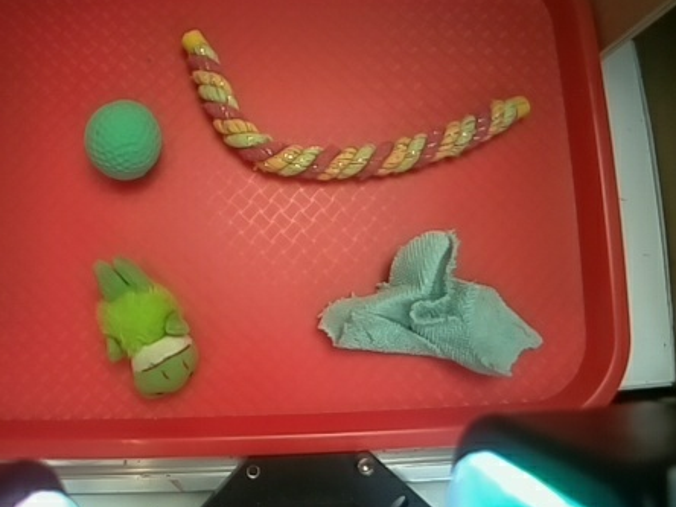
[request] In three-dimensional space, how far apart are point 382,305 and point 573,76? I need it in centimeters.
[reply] approx. 18.0 cm
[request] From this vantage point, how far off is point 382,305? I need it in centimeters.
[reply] approx. 26.6 cm
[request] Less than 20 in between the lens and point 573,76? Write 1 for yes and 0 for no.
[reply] 1
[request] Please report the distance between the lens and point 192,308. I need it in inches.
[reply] approx. 10.4 in
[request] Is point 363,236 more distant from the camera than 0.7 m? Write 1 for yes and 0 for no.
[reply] 0
